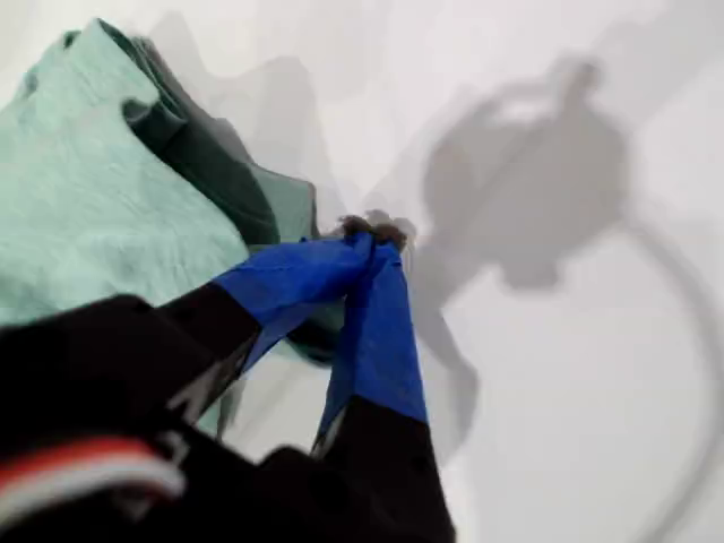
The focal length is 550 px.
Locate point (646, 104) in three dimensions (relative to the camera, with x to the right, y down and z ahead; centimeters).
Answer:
(8.7, -5.1, 17.0)

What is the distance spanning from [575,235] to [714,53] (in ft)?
0.21

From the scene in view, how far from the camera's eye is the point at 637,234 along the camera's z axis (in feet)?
0.55

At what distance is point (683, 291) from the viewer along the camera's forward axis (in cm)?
16.3

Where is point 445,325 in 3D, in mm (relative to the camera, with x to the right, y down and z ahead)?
(29, 18, 187)

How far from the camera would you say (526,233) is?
180 mm

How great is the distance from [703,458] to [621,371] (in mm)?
31

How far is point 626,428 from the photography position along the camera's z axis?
0.546 feet

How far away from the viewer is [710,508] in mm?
158

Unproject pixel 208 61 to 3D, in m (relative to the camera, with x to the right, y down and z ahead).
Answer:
(-0.062, -0.087, 0.230)

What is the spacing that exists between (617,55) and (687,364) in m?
0.10

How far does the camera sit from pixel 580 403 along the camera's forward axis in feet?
0.56

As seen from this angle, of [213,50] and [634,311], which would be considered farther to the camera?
[213,50]

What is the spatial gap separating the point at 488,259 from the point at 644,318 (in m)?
0.05

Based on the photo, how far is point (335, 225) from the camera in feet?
0.67

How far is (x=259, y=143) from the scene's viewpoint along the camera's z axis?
0.22 m

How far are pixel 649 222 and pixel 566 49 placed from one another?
61mm

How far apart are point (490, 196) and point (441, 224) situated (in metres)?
0.02

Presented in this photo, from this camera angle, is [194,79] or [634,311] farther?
[194,79]

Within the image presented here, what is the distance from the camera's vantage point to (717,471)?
0.16 meters
